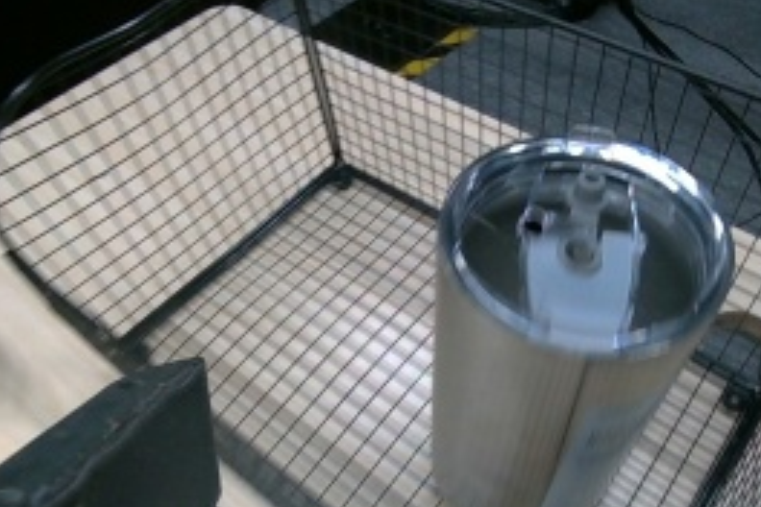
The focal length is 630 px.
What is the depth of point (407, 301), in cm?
38.8
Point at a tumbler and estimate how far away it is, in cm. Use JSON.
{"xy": [569, 381], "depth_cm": 17.9}
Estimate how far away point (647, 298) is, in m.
0.181
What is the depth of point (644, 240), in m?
0.192
